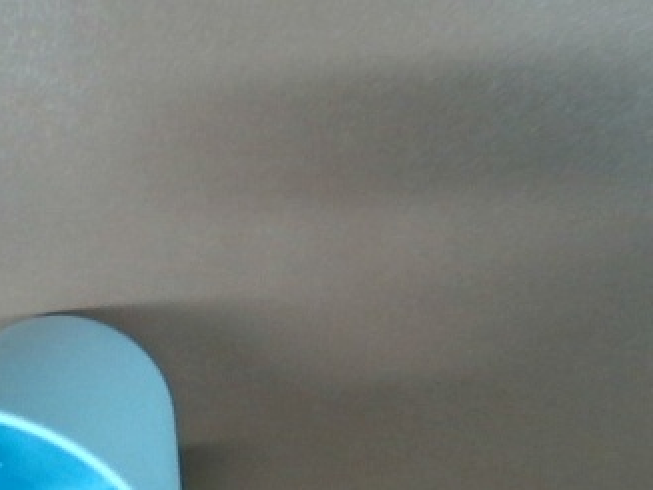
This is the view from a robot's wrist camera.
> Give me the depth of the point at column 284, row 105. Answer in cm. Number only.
19.1
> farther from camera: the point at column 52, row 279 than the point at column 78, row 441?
yes
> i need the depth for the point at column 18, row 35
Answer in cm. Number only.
17.9
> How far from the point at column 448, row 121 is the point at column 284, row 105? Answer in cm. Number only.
4.1
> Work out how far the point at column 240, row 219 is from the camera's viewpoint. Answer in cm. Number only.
19.5
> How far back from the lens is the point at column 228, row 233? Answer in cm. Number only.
19.6
